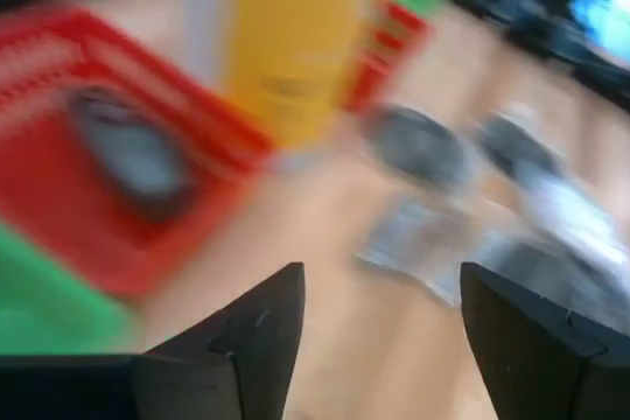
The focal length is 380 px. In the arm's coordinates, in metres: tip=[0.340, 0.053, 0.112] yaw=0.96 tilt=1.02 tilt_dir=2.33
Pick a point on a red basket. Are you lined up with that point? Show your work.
Red basket: at (51, 48)
Spot straight below the gripper: (302, 379)
Error right in the picture ≈ -0.170 m
Error up in the picture ≈ 0.153 m
Picture right, in the arm's axes = (cos(yaw), sin(yaw)) = (cos(0.96), sin(0.96)) = (0.574, 0.819)
Picture up, in the arm's axes = (-sin(yaw), cos(yaw)) = (-0.819, 0.574)
Move = error right * picture right + error up * picture up = -0.170 * (0.574, 0.819) + 0.153 * (-0.819, 0.574) = (-0.223, -0.051) m
Goal = tip + move = (0.340, 0.053) + (-0.223, -0.051) = (0.117, 0.002) m
Length of the move = sqrt((-0.223)^2 + (-0.051)^2) = 0.229 m
Lined up (within 0.02 m)? 0.229 >= 0.02, so no
